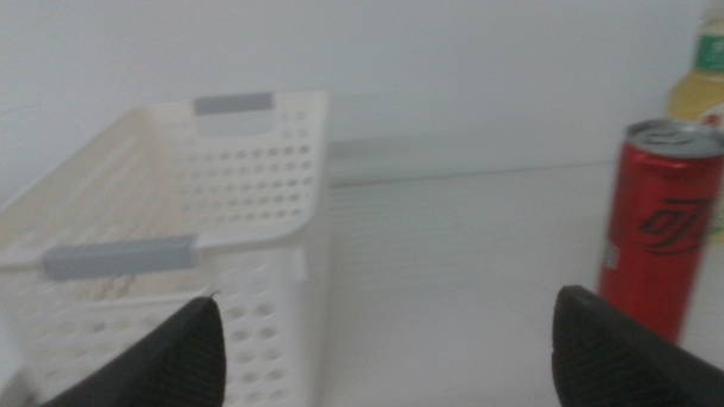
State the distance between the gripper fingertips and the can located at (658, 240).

24.8 cm away.

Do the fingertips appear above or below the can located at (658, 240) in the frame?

The fingertips appear below the can located at (658, 240) in the frame.

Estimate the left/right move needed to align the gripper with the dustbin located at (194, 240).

It's 8.7 cm to the left.

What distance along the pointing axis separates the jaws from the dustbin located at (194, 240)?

Estimated 12.8 cm.

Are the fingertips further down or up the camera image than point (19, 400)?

The fingertips are further up in the camera image.

